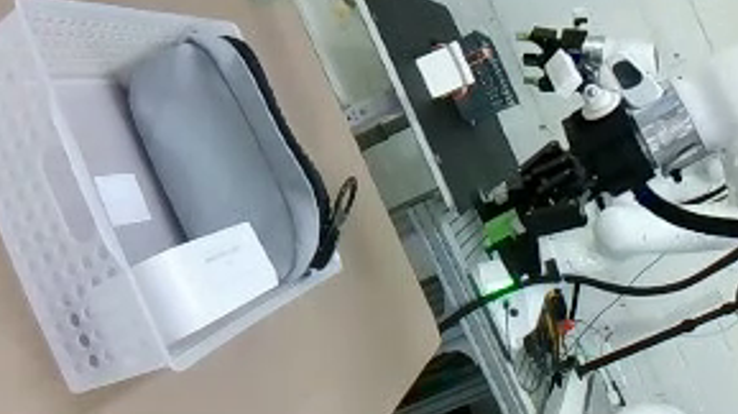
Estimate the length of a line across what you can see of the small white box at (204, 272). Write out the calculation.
Actual size ~ 4.7 cm
Edge pixels: (190, 242), (224, 316)
Size in the image = sqrt((224 - 190)**2 + (316 - 242)**2) = 81 px
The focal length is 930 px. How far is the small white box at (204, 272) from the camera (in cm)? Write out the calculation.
Distance from the camera = focal length * actual size / size in the image = 930 * 4.7 / 81 = 54.0 cm
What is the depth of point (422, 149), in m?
2.013
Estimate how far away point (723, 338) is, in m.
3.397
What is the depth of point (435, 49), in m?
2.321
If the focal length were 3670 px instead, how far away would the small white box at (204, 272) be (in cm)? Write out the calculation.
Distance from the camera = focal length * actual size / size in the image = 3670 * 4.7 / 81 = 213.0 cm
